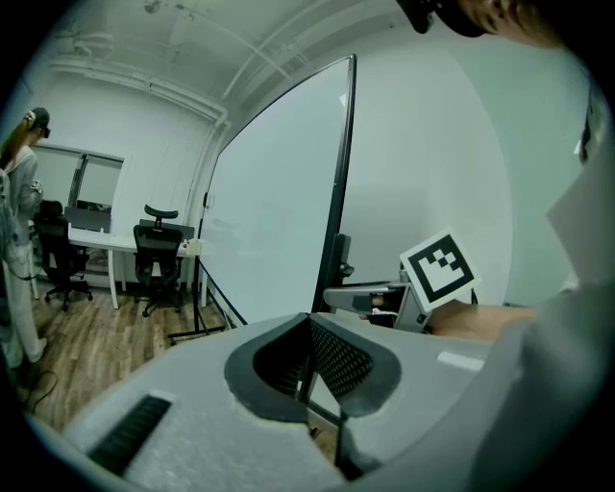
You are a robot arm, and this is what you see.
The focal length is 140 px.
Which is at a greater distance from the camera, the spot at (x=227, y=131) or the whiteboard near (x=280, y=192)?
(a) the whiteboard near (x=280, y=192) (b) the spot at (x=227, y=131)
b
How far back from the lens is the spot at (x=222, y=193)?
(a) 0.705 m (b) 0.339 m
a
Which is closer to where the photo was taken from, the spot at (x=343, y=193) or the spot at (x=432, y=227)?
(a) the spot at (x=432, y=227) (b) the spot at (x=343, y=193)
b
